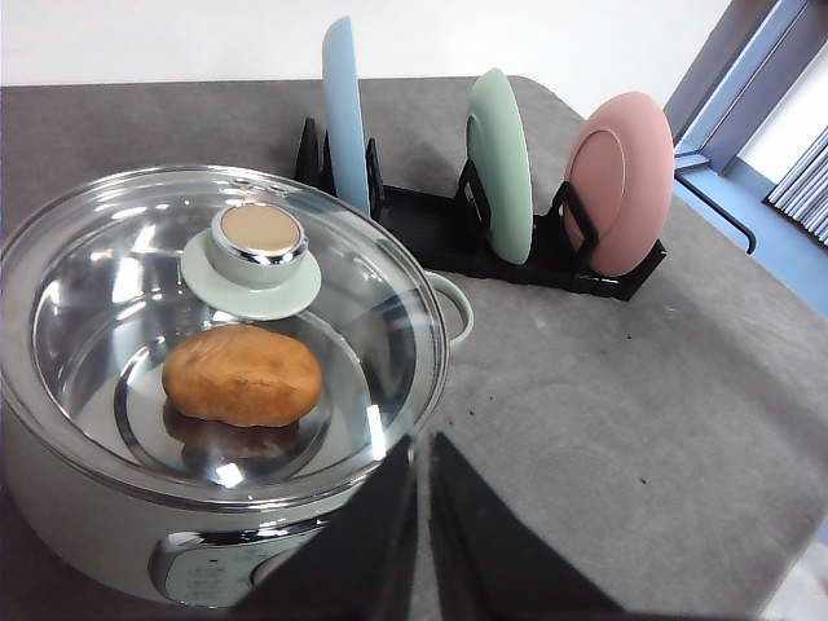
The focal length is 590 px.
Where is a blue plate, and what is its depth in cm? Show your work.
Location: (343, 109)
Opposite edges: (325, 119), (361, 115)
Size in pixels = √((361 - 325)² + (119 - 115)²) = 36 px
True size ≈ 3.0 cm
Depth = focal length · true size / size in pixels = 590 · 3.0 / 36 = 49.2 cm
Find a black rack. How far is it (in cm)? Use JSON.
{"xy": [440, 227], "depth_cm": 68.4}
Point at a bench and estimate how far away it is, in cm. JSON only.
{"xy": [621, 428], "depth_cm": 56.2}
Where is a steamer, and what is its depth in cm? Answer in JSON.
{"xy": [78, 519], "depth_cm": 27.4}
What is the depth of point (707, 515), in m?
0.522
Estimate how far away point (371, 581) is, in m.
0.074
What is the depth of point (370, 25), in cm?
83.5
